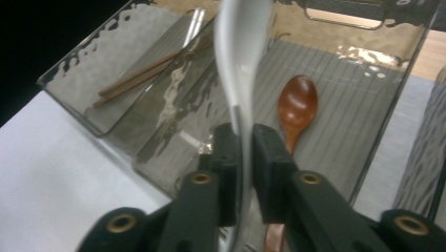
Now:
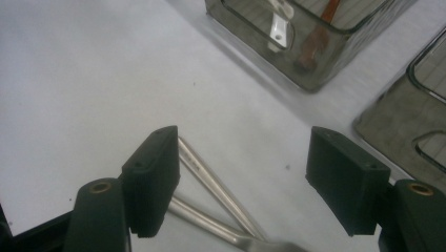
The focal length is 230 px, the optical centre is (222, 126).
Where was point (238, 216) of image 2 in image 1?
out of view
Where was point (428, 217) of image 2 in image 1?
on the gripper
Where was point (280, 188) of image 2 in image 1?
out of view
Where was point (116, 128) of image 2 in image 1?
out of view
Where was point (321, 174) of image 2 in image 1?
on the gripper
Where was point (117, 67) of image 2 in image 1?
out of view
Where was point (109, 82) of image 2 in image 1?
out of view
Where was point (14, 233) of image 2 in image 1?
out of view
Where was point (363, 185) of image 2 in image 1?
on the gripper
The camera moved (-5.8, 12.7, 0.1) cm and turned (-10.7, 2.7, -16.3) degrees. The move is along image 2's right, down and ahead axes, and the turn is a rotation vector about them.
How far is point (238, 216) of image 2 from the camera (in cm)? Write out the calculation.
Same point in image 1: out of view, so can't triangulate
Depth by eye ≈ 17.1 cm
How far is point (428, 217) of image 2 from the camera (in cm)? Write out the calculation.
Same point in image 1: it moves with the camera, so can't triangulate
Depth by eye ≈ 5.3 cm
